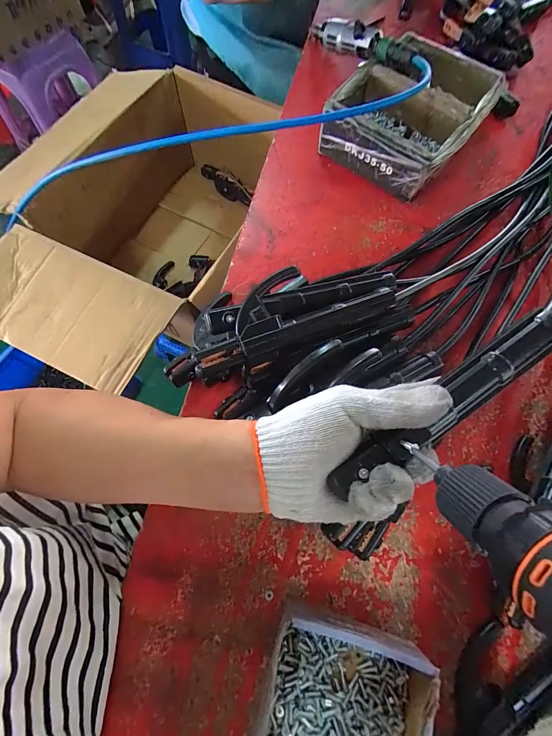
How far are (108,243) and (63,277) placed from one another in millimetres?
301

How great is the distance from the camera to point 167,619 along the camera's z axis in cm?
29.5

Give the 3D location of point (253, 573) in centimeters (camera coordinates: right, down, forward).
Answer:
(-2.1, 19.8, 31.0)

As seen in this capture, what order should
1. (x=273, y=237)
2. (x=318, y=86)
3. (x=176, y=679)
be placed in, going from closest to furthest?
1. (x=176, y=679)
2. (x=273, y=237)
3. (x=318, y=86)

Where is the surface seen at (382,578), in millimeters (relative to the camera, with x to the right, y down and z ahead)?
(103, 204, 313)

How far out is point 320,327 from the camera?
0.972ft

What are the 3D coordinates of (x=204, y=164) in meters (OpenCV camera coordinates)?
(-0.193, -0.549, 0.869)

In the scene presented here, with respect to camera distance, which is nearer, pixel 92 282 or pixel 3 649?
pixel 3 649

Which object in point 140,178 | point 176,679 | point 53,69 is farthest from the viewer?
point 53,69

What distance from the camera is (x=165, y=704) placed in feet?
0.906

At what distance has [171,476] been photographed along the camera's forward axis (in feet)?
0.803

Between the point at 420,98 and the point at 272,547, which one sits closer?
the point at 272,547

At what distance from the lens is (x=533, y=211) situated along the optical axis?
436 millimetres

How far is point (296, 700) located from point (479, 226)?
58.2 cm

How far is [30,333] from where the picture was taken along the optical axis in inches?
19.03

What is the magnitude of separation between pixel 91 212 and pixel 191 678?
2.585 feet

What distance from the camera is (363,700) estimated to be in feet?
0.895

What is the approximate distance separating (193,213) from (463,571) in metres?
0.892

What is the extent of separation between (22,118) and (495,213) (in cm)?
170.1

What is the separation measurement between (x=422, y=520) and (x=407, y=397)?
0.640 ft

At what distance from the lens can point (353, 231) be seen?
46.1 centimetres

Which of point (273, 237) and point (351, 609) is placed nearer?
point (351, 609)

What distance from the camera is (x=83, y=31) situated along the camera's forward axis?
4.672 ft
